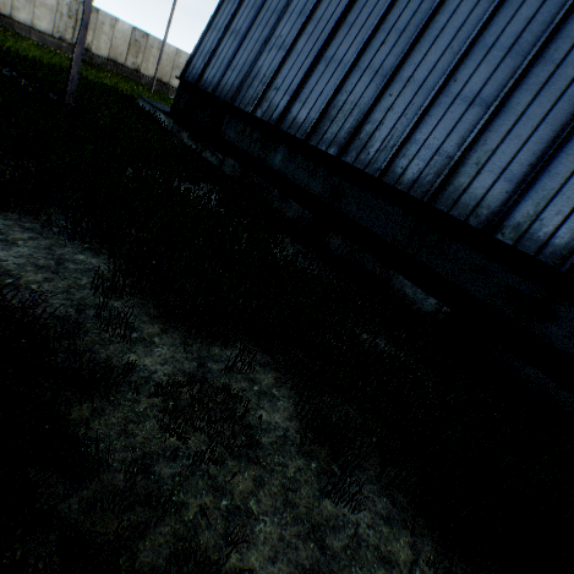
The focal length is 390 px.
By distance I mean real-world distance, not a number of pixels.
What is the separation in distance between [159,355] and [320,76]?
10312 millimetres

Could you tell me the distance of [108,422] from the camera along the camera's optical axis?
10.1 feet

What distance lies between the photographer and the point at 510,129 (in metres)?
7.84

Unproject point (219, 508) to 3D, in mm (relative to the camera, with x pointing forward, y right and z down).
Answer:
(2860, -500, 1617)

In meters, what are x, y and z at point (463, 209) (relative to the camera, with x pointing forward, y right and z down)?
(8.05, 3.55, -1.56)

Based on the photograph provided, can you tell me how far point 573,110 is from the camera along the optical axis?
23.8ft

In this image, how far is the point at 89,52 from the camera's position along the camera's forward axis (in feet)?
91.4

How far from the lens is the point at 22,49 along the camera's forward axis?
1725 cm

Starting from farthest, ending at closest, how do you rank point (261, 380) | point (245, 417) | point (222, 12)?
1. point (222, 12)
2. point (261, 380)
3. point (245, 417)

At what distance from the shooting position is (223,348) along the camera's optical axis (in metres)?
4.61

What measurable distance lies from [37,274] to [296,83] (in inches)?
402

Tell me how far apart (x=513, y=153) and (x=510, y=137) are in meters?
0.36

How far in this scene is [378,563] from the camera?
3.04 metres

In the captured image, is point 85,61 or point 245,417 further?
point 85,61

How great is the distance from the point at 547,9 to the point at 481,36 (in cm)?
119

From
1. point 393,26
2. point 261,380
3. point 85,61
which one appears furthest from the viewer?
point 85,61

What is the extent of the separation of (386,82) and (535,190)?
4628mm

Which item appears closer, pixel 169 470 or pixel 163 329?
pixel 169 470

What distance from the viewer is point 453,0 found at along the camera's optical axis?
30.4ft

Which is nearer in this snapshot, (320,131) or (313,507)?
(313,507)

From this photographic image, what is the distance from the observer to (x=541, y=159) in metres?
7.28

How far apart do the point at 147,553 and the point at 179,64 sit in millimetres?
36547

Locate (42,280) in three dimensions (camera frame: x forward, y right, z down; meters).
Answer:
(4.26, -2.73, -0.07)
